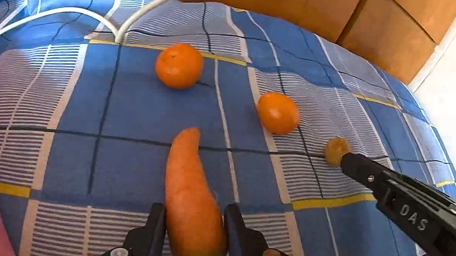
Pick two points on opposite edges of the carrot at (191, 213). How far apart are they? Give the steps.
True size ≈ 2.5 cm
Endpoints: (166, 219), (218, 208)
Size in the image = √((218 − 166)² + (219 − 208)²) = 53 px
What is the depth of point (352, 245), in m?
0.144
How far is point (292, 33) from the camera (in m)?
0.304
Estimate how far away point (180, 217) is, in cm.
10.2
